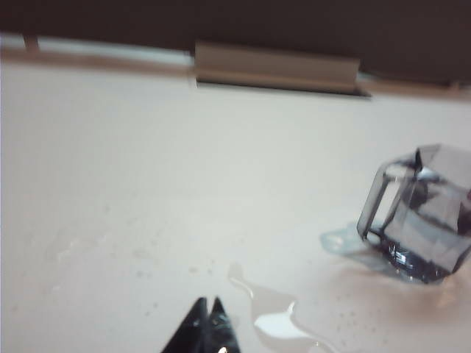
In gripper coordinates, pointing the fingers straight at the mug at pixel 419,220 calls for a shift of 15 cm to the right and 8 cm down.
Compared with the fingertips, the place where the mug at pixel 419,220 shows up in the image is higher.
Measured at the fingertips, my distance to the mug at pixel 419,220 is 23 cm.
